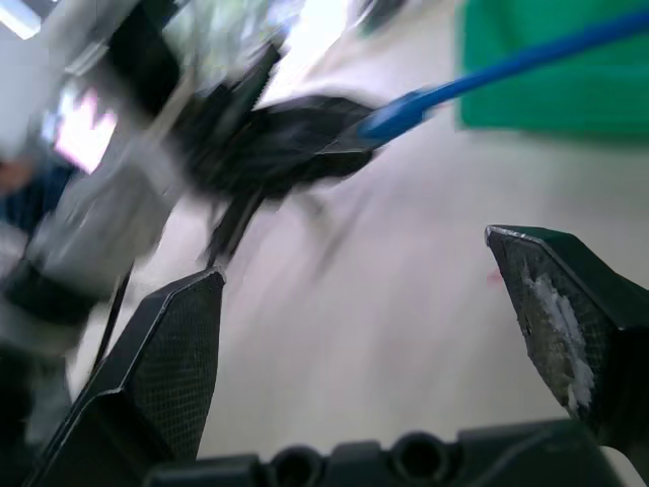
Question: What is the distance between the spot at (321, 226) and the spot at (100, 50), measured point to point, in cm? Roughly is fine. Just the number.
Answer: 18

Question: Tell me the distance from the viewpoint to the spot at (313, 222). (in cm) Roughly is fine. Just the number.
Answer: 31

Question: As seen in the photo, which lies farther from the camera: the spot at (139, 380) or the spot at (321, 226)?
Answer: spot at (321, 226)

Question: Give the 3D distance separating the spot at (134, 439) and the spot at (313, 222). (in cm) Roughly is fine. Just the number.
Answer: 25

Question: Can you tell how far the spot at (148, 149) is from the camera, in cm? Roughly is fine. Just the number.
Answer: 18

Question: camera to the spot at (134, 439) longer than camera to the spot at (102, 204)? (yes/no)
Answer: no

